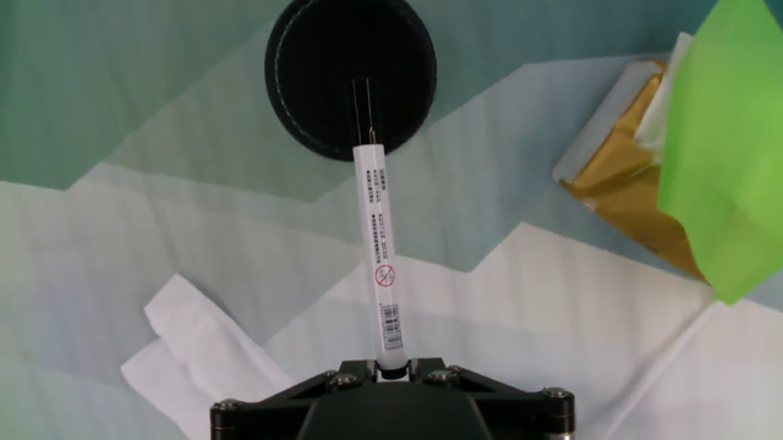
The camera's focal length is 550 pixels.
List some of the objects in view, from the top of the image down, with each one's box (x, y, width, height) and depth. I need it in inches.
1. green paper flag: [658, 0, 125, 304], 12.4 in
2. white tissue: [634, 33, 58, 131], 12.7 in
3. gold tissue pack: [554, 61, 149, 220], 13.2 in
4. white tissue: [121, 275, 173, 165], 17.0 in

